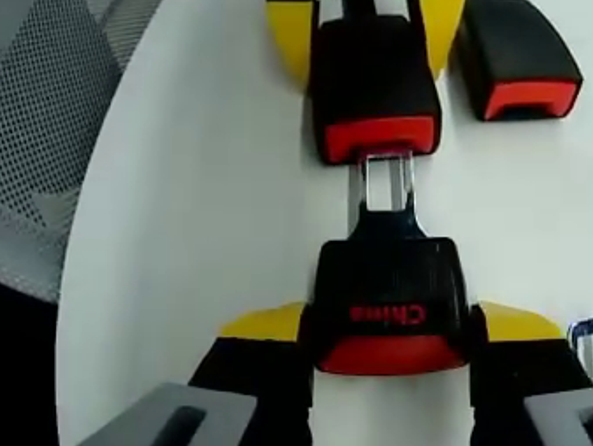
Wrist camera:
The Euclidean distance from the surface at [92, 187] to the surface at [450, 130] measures 186 millimeters.
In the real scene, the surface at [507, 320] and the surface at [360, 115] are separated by 87 millimeters, point to point.
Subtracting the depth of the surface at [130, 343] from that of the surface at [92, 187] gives 35 millimeters.
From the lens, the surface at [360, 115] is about 131 millimeters away.
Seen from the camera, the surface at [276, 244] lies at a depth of 152 millimeters.
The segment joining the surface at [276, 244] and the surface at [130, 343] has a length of 80 millimeters.
